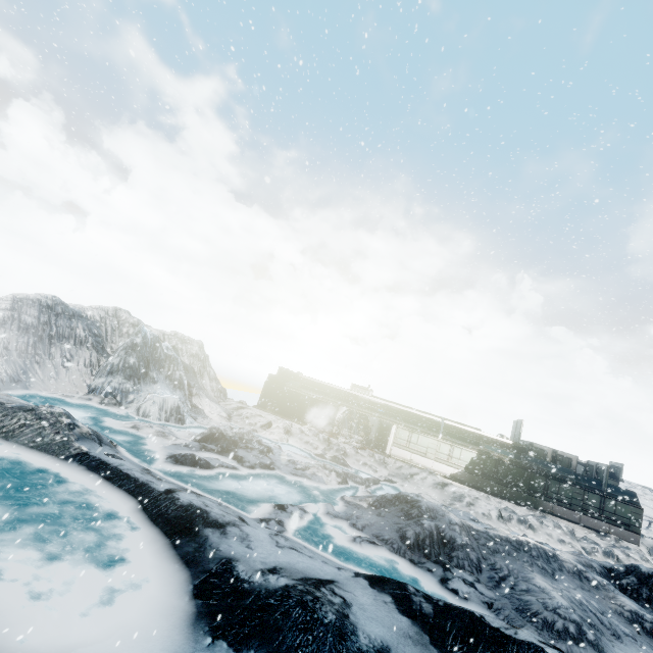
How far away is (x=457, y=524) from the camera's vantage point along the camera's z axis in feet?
43.6

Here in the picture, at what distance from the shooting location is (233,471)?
15.1 metres

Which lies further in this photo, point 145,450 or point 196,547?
point 145,450

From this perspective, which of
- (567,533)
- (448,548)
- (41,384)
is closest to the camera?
(448,548)

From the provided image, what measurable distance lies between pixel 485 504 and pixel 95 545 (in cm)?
2321

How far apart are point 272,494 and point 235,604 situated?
8473 mm

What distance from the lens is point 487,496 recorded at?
25234 mm

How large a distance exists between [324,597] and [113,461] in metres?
8.80

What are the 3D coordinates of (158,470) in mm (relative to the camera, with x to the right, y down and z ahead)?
(-6538, 5624, 12719)

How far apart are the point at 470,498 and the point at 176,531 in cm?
2091

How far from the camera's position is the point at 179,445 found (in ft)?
52.3

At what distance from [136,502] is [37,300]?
18.1 metres

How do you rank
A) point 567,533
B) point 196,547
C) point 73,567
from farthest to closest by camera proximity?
1. point 567,533
2. point 196,547
3. point 73,567

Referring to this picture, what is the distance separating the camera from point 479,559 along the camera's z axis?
39.6 ft

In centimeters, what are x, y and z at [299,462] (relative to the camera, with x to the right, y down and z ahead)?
(-162, 817, 1959)

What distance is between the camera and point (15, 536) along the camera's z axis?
7.15m

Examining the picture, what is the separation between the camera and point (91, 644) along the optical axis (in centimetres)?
520

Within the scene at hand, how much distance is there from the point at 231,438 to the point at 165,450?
3.80m

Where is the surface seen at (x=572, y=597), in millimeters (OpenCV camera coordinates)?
(8590, 9444, 11383)

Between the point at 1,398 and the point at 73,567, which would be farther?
the point at 1,398

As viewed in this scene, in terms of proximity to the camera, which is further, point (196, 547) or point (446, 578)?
point (446, 578)

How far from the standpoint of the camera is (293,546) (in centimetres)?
951

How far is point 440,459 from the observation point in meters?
28.2
